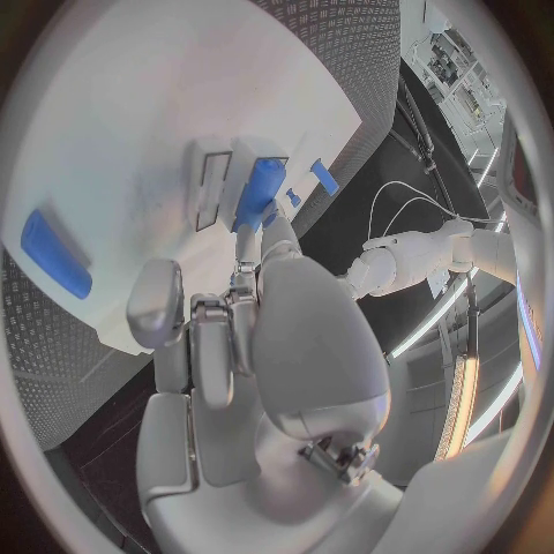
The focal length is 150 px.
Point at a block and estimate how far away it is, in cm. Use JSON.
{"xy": [257, 193], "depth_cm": 10.6}
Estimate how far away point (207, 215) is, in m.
0.106
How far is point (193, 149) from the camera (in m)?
0.070
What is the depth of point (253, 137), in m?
0.094
